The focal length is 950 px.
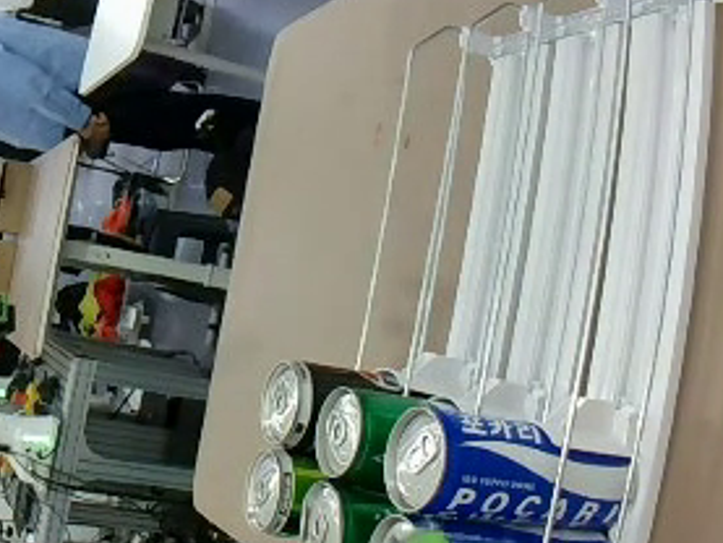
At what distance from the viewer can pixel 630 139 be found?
56.9 cm

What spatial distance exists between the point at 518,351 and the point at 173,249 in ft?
8.718

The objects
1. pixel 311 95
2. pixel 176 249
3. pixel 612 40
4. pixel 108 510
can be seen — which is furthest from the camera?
pixel 176 249

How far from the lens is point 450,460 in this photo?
1.451ft

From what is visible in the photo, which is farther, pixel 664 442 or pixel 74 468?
pixel 74 468

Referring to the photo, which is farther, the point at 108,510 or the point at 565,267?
the point at 108,510

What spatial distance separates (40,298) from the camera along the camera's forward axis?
7.190ft

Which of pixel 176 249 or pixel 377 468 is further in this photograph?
pixel 176 249

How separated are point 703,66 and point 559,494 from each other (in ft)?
0.829

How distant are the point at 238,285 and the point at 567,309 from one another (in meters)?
0.575

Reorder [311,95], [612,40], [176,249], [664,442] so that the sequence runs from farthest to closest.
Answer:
[176,249], [311,95], [612,40], [664,442]

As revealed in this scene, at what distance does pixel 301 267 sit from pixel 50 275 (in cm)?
140.0

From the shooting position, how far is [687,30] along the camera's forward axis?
21.24 inches

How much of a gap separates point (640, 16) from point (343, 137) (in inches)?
16.26

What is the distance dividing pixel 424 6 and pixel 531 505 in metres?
0.511

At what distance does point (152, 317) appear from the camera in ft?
12.371

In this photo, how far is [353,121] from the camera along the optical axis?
3.023ft

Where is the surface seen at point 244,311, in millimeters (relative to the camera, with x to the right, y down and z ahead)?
(-133, 46, 1076)

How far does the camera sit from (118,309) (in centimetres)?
358.1

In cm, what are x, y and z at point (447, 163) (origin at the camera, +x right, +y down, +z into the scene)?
(7.0, -8.6, 76.0)

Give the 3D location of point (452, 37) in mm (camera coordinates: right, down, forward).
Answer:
(80, -196, 788)

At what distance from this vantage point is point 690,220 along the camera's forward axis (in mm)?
512

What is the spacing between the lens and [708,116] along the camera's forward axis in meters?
0.520
